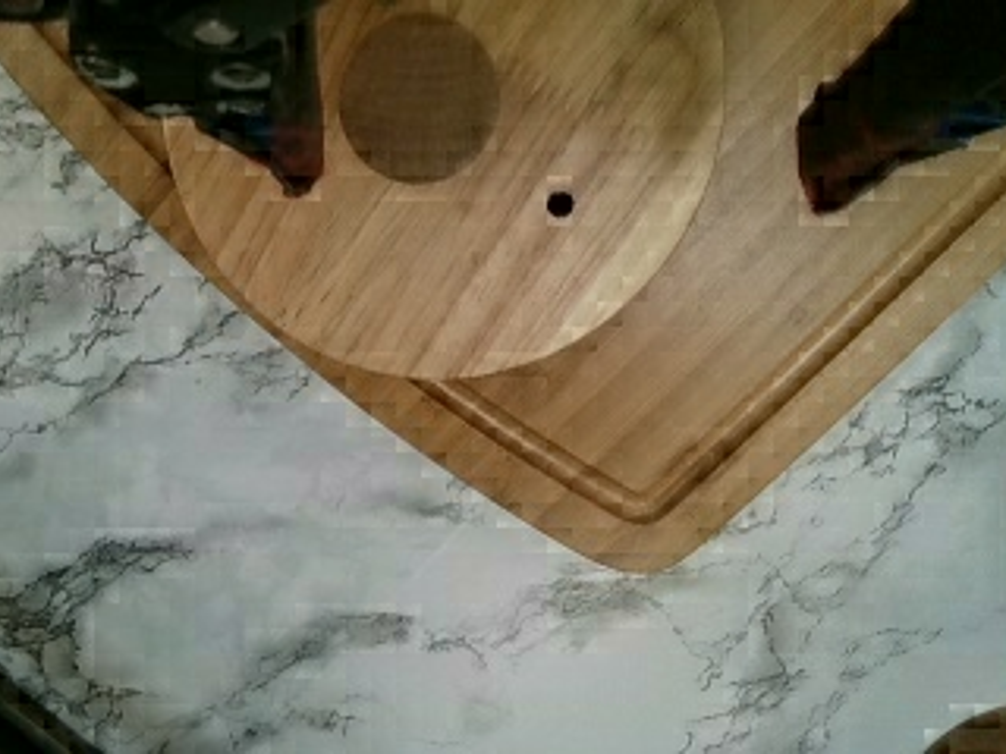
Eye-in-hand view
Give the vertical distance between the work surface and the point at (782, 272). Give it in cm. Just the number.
1.9
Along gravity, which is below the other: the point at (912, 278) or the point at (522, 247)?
point at (912, 278)
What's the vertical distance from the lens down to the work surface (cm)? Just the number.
29.6
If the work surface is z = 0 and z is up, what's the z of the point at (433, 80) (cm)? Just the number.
11.0
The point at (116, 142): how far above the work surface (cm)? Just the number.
1.7
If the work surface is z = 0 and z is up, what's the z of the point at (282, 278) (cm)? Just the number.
4.6
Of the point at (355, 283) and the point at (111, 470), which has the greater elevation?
point at (355, 283)
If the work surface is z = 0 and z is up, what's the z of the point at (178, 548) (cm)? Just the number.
0.0
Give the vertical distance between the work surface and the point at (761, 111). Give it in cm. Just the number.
1.9
